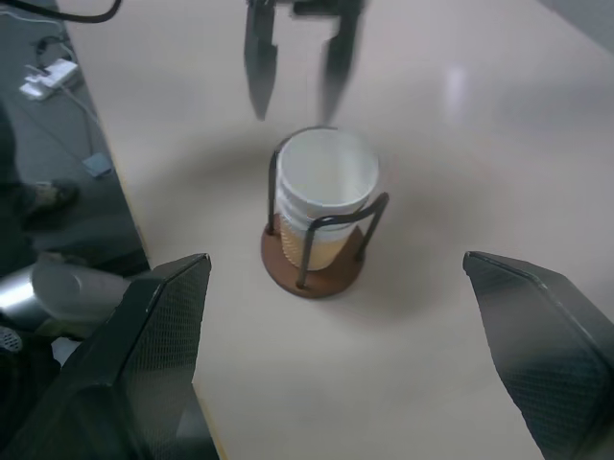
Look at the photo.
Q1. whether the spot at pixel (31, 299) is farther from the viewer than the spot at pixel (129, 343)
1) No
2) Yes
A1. 2) Yes

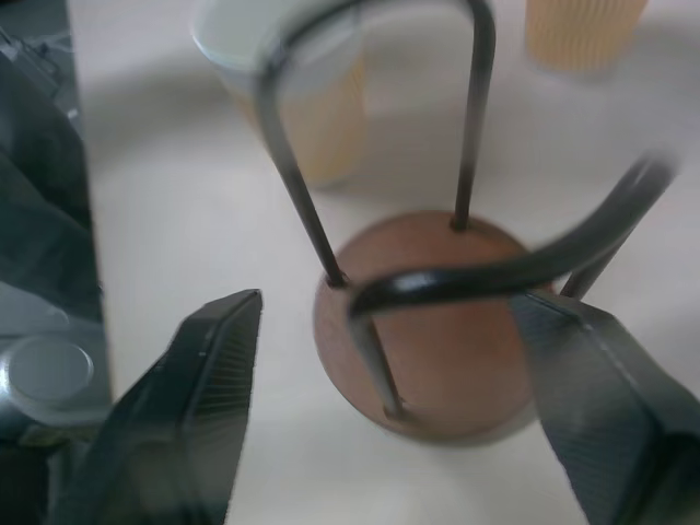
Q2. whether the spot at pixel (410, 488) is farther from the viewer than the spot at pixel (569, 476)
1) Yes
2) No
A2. 1) Yes

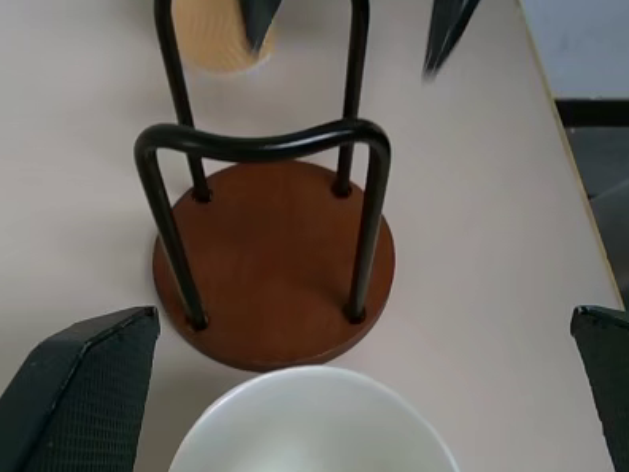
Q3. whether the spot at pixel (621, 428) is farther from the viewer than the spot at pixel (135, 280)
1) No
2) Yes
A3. 1) No

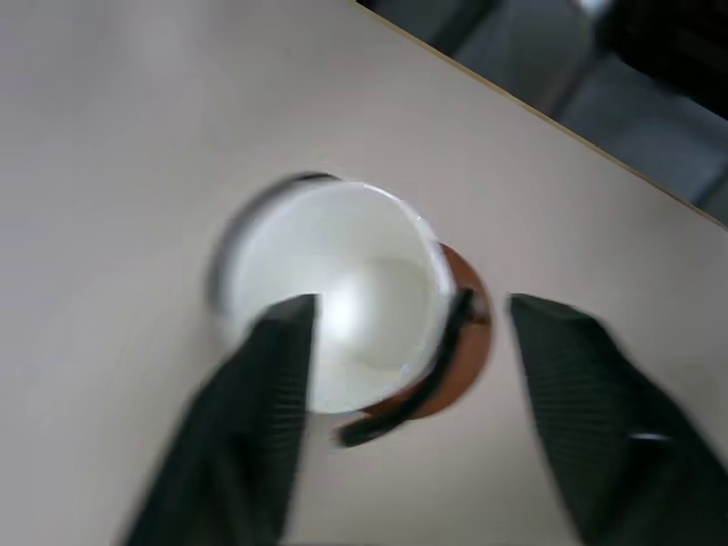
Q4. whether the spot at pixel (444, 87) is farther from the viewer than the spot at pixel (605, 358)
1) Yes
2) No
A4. 1) Yes

